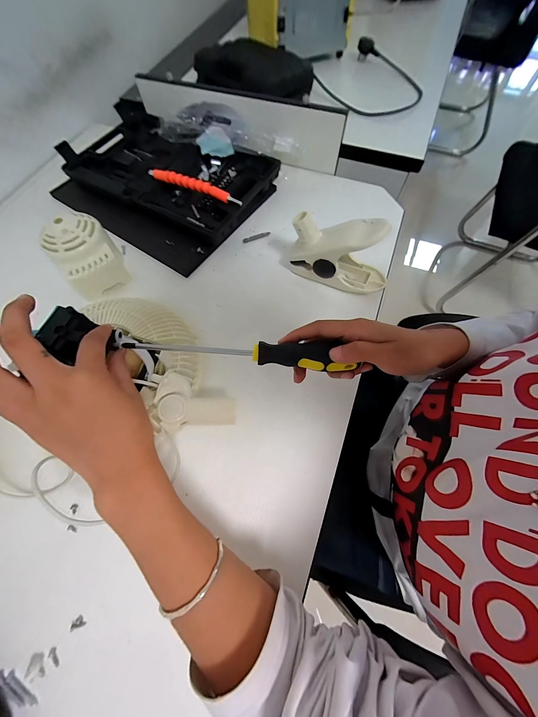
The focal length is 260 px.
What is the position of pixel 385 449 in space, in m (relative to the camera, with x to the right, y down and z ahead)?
(0.184, 0.144, 0.417)

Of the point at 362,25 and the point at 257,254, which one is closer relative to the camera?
the point at 257,254

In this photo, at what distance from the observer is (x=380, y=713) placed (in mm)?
142

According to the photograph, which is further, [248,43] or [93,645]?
[248,43]

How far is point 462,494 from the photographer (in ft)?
0.650

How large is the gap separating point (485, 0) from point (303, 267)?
1869 mm

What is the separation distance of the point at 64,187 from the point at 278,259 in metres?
0.422

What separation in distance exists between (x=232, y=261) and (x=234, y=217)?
7.3 centimetres

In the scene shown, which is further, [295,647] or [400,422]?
[400,422]

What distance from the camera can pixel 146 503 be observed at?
192 mm

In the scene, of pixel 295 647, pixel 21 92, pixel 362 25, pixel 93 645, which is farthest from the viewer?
pixel 362 25

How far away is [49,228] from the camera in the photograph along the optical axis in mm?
346

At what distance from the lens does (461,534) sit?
0.193 m

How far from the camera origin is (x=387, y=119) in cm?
56.1

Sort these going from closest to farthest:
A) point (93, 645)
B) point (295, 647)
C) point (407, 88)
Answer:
1. point (295, 647)
2. point (93, 645)
3. point (407, 88)

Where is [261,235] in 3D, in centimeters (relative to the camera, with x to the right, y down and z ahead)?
(-1.3, -20.4, 44.0)

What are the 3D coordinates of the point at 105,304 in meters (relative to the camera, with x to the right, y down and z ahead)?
(-0.207, -0.068, 0.335)

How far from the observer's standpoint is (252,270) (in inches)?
16.58

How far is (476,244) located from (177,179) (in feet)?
5.012

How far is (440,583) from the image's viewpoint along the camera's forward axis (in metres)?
0.191

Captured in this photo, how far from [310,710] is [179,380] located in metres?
0.253

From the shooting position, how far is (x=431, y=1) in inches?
33.84

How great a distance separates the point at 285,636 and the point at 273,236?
1.552 ft
